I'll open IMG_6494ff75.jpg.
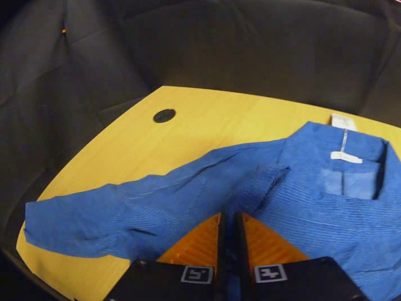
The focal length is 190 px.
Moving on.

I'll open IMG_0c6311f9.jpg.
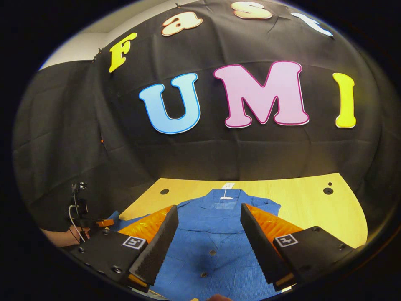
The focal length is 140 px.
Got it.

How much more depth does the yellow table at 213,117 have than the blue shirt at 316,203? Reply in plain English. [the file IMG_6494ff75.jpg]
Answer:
Depth difference is 19.8 cm.
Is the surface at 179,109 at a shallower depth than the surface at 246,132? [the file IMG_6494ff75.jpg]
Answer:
No.
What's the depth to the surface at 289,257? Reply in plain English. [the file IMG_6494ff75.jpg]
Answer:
The camera is 7.2 cm from the surface at 289,257.
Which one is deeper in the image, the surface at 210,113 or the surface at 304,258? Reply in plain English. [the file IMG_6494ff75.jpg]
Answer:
The surface at 210,113 is more distant.
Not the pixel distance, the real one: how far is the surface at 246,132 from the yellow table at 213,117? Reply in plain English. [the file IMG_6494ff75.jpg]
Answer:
They're about 8.5 cm apart.
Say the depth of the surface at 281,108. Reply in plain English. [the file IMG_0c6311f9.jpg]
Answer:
I'd say 43.9 cm.
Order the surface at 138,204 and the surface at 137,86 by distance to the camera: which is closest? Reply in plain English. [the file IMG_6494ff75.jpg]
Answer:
Going with the surface at 138,204.
